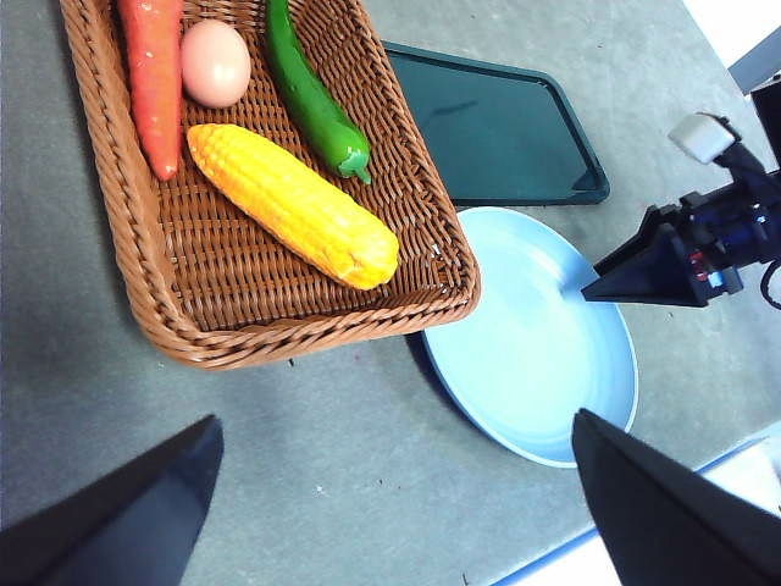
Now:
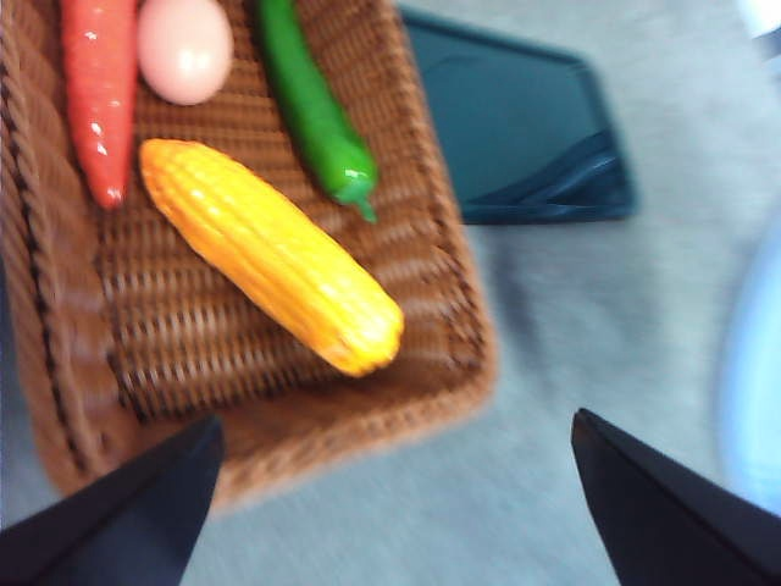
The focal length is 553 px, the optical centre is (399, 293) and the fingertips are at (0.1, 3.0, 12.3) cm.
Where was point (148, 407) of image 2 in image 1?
[206, 324]
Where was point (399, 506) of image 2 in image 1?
[414, 420]
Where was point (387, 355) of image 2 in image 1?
[390, 272]
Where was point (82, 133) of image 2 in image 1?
[145, 125]
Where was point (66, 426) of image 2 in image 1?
[153, 296]
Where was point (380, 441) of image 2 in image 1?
[389, 333]
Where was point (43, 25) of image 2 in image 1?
[115, 50]
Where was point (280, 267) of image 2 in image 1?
[302, 205]
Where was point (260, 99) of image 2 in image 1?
[273, 108]
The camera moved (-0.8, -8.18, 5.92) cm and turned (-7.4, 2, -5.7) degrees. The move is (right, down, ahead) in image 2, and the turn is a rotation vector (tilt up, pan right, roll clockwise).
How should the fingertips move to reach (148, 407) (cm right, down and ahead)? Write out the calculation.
In image 1: (206, 324)
Lens distortion: small
Corrected for the turn = (206, 324) rotated by (7.4, -2, 5.7) degrees = (185, 232)
Shift in y = 232 − 407 = -175 px
Pixels from centre = 232 − 293 = -61 px
Depth = (focal length × move down − pixels from centre × move ahead) / shift = (553 × (-8.18) − (-61) × 5.92) / (-175) = (-4523.54 − (-361.12)) / (-175) = -4162.42 / (-175) = 23.8 cm
Right of the camera = (x − centre x) × depth / focal length = (148 − 399) × 23.8 / 553 = -10.8 cm
Down from the camera = (y − centre y) × depth / focal length = (407 − 293) × 23.8 / 553 = 4.9 cm
Offset = (right, down, depth) − fingertips = (-10.8, 4.9, 23.8) − (0.1, 3.0, 12.3) = (-10.9, 1.9, 11.5) cm
Is that point where the fingertips would close? no
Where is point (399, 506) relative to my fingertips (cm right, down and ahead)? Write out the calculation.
In image 1: (414, 420)
Lens distortion: small
Corrected for the turn = (414, 420) rotated by (7.4, -2, 5.7) degrees = (386, 347)
Shift in y = 347 − 506 = -159 px
Pixels from centre = 347 − 293 = 54 px
Depth = (focal length × move down − pixels from centre × move ahead) / shift = (553 × (-8.18) − 54 × 5.92) / (-159) = (-4523.54 − 319.68) / (-159) = -4843.22 / (-159) = 30.5 cm
Right of the camera = (x − centre x) × depth / focal length = (399 − 399) × 30.5 / 553 = 0.0 cm
Down from the camera = (y − centre y) × depth / focal length = (506 − 293) × 30.5 / 553 = 11.7 cm
Offset = (right, down, depth) − fingertips = (0.0, 11.7, 30.5) − (0.1, 3.0, 12.3) = (-0.1, 8.7, 18.2) cm
Is that point where the fingertips would close? no
